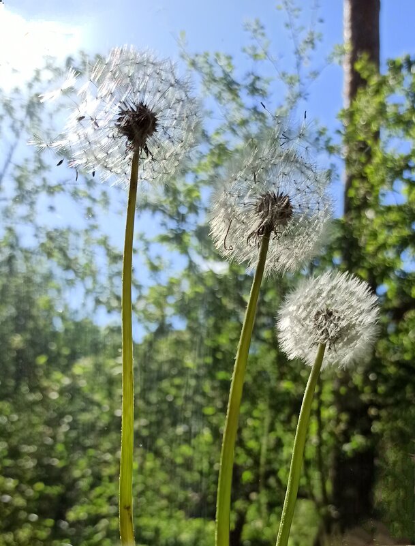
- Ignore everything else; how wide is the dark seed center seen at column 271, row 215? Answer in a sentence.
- Measured across, the dark seed center seen at column 271, row 215 comes to 0.4in.
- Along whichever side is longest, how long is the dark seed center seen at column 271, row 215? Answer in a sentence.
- The length of the dark seed center seen at column 271, row 215 is about 0.7in.
